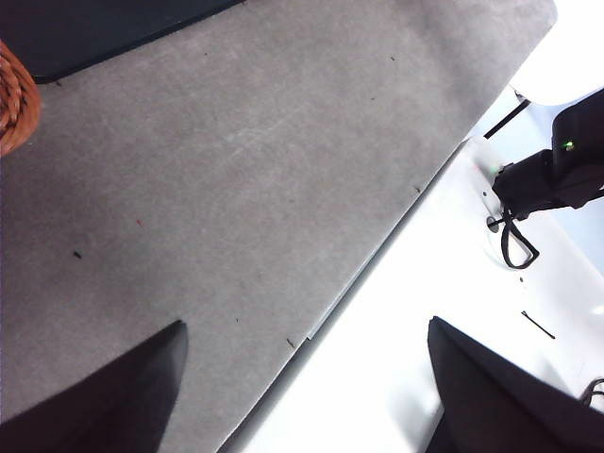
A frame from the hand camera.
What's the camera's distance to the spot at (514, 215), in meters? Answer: About 0.501m from the camera.
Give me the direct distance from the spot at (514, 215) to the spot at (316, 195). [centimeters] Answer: About 26.3cm apart.
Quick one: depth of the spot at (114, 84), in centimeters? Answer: That's 31.6cm.
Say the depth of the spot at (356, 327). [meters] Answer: Estimated at 0.359m.
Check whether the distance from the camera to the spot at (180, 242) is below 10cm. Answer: no
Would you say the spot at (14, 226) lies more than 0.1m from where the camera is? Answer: yes
